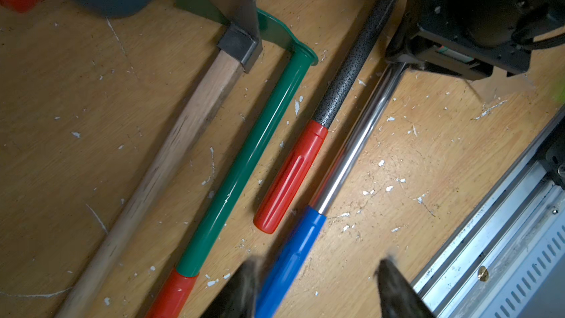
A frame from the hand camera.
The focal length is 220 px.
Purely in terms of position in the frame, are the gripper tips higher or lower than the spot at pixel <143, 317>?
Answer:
higher
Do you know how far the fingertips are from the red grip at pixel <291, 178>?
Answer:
12.6 cm
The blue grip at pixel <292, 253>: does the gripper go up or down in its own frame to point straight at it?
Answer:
down
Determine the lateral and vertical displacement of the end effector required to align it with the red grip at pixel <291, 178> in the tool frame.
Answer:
1.7 cm to the left and 4.0 cm down
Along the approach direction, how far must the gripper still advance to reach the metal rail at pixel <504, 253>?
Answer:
12.9 cm
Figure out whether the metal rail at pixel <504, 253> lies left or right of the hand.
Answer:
right
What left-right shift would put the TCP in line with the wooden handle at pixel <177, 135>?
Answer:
11.9 cm to the left
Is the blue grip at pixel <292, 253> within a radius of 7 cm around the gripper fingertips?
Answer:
no
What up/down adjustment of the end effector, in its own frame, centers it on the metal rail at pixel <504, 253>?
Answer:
15.6 cm down
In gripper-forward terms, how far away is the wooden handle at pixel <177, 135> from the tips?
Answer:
12.1 cm
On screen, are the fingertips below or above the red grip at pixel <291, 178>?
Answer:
below
